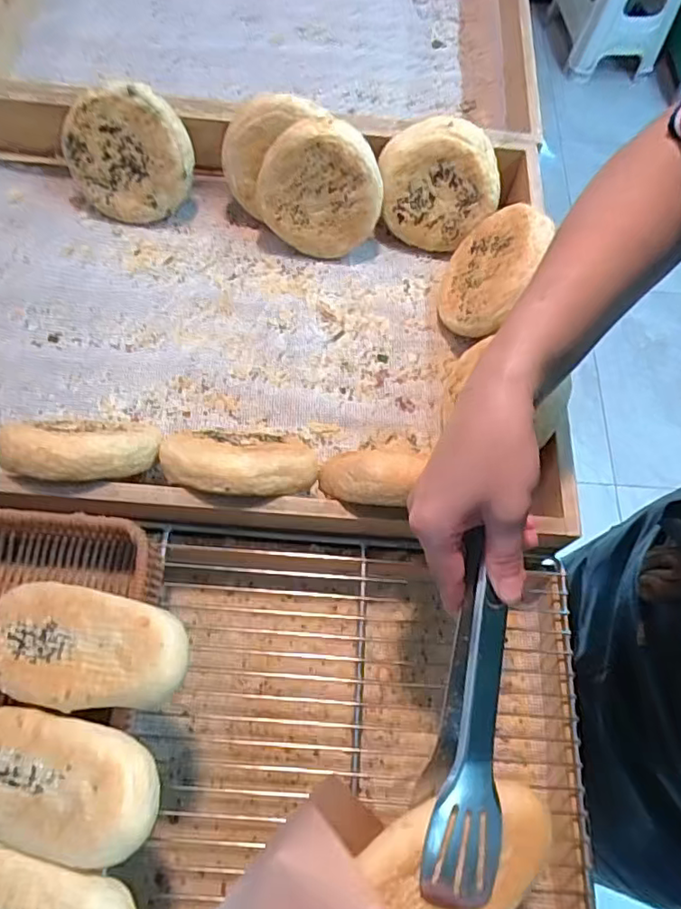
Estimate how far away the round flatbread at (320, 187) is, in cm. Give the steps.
Endpoints: (320, 117), (319, 259)
Actual size ≈ 13.5 cm
Size in the image = √((320 − 319)² + (259 − 117)²) = 142 px
Focal length ≈ 580 px
Depth = focal length × actual size / size in the image = 580 × 13.5 / 142 = 55.1 cm
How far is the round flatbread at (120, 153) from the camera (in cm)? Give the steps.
Endpoints: (128, 82), (128, 224)
Actual size ≈ 13.8 cm
Size in the image = 224 − 82 = 142 px
Depth = focal length × actual size / size in the image = 580 × 13.8 / 142 = 56.4 cm
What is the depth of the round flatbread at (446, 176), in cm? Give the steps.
Endpoints: (440, 115), (440, 254)
Actual size ≈ 13.6 cm
Size in the image = 254 − 115 = 139 px
Depth = focal length × actual size / size in the image = 580 × 13.6 / 139 = 56.7 cm
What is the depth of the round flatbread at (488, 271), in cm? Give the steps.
Endpoints: (532, 206), (449, 331)
Actual size ≈ 13.6 cm
Size in the image = √((532 − 449)² + (331 − 206)²) = 150 px
Depth = focal length × actual size / size in the image = 580 × 13.6 / 150 = 52.6 cm
